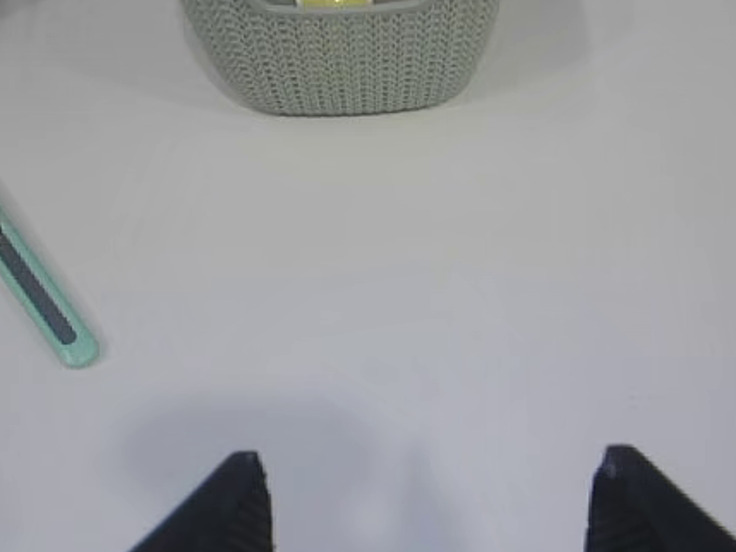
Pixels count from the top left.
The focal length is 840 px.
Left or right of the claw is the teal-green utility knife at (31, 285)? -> Left.
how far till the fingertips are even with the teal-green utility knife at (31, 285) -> 22.7 centimeters.
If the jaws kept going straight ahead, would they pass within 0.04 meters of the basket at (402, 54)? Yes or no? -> Yes.
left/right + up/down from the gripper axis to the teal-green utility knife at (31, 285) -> 15.9 centimeters left, 6.8 centimeters down.
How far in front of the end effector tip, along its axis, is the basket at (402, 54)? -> 28.1 centimeters.
